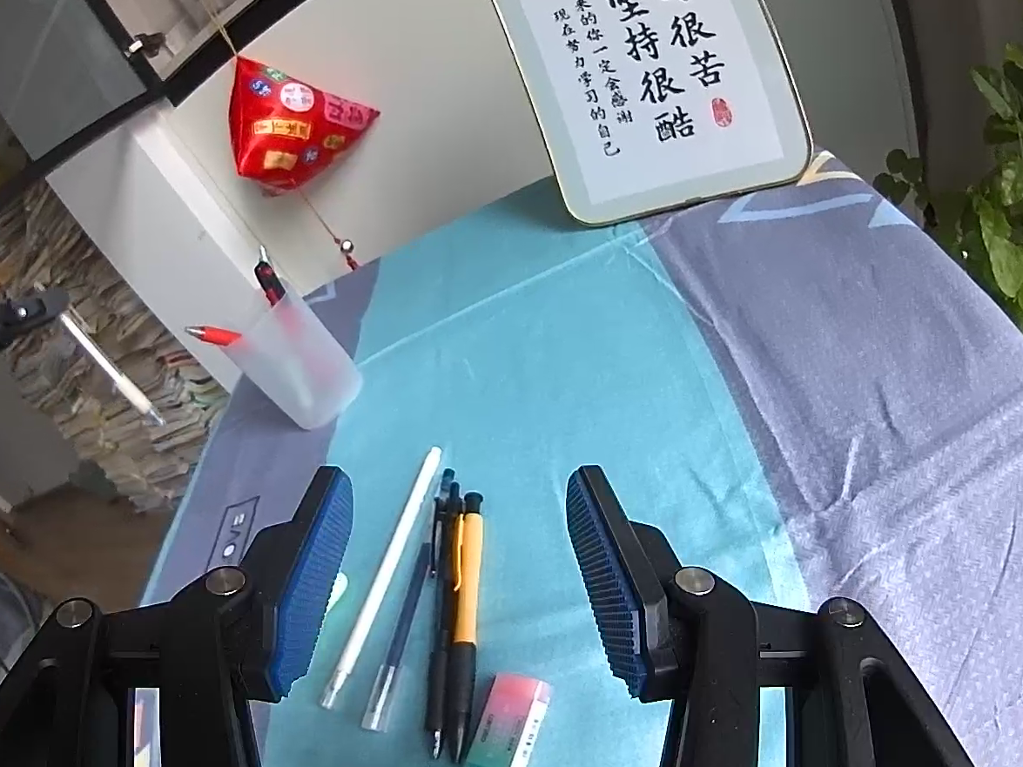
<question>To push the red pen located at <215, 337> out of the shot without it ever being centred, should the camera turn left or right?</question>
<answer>right</answer>
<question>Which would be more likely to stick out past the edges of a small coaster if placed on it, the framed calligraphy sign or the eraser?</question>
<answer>the framed calligraphy sign</answer>
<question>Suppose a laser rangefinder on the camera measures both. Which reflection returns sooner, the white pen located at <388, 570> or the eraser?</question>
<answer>the eraser</answer>
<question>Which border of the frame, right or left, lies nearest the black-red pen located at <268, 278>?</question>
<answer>left</answer>
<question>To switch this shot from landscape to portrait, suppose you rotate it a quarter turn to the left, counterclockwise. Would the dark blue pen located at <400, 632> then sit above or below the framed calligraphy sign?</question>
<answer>below</answer>
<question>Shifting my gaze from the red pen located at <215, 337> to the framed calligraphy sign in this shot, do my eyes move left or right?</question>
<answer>right</answer>
